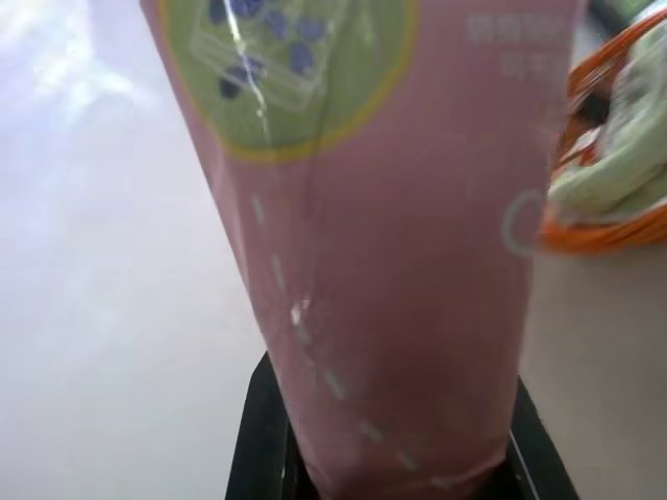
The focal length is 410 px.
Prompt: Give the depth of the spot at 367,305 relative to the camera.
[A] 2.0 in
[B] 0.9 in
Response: [A] 2.0 in

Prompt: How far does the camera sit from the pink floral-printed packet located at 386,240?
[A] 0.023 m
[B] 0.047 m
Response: [B] 0.047 m

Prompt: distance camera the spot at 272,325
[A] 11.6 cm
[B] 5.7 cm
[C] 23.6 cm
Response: [B] 5.7 cm

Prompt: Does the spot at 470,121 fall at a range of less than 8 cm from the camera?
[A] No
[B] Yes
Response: [B] Yes

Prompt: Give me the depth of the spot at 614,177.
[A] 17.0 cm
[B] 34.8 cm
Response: [B] 34.8 cm

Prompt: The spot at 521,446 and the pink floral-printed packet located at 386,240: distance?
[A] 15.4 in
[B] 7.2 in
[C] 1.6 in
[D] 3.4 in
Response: [C] 1.6 in

